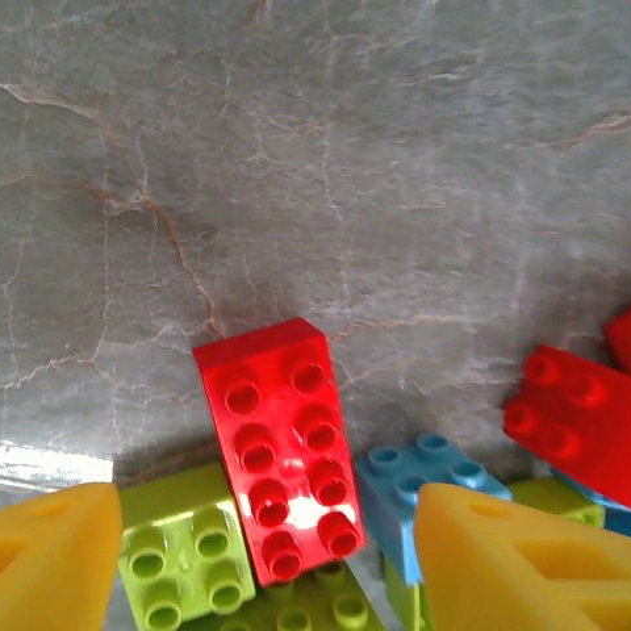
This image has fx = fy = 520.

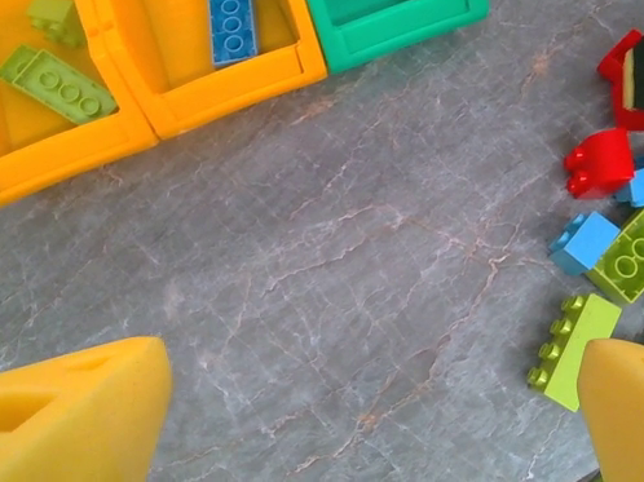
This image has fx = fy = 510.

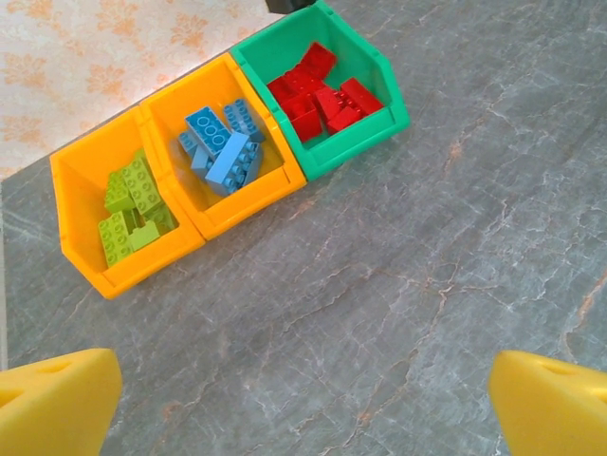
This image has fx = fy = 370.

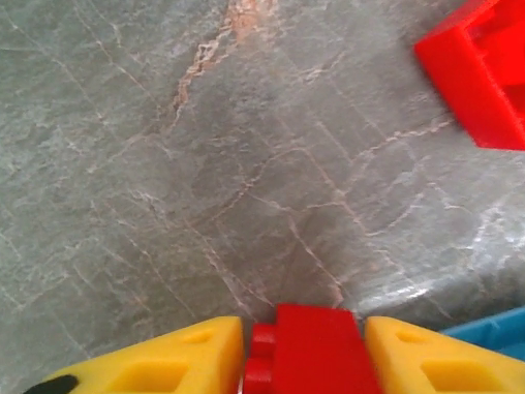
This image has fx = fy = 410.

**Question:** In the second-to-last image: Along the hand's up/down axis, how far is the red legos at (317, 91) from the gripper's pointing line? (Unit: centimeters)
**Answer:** up by 2.8

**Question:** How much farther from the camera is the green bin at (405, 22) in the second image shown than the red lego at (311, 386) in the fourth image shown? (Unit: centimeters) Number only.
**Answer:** 26.7

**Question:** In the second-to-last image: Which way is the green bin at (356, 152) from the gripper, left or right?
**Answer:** right

